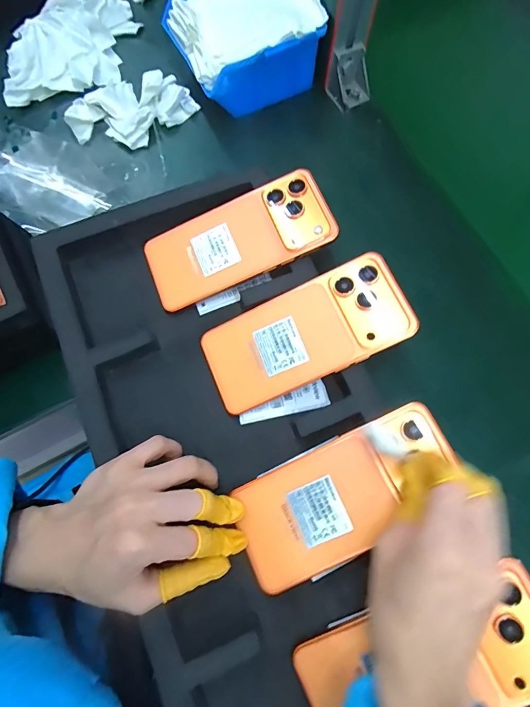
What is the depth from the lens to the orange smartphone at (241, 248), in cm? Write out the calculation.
Edges: (153, 281), (325, 200)
Actual span parallel to the image plane ≈ 16.7 cm
Span in the image = sqrt((325 - 153)^2 + (281 - 200)^2) = 190 px
Focal length ≈ 390 px
Depth = focal length * actual span / span in the image = 390 * 16.7 / 190 = 34.3 cm
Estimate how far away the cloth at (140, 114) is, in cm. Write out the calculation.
Edges: (72, 132), (189, 92)
Actual span parallel to the image plane ≈ 13.3 cm
Span in the image = sqrt((189 - 72)^2 + (132 - 92)^2) = 124 px
Depth = focal length * actual span / span in the image = 390 * 13.3 / 124 = 41.8 cm
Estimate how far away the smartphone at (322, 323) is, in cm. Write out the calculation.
Edges: (214, 380), (401, 289)
Actual span parallel to the image plane ≈ 16.8 cm
Span in the image = sqrt((401 - 214)^2 + (380 - 289)^2) = 208 px
Depth = focal length * actual span / span in the image = 390 * 16.8 / 208 = 31.5 cm
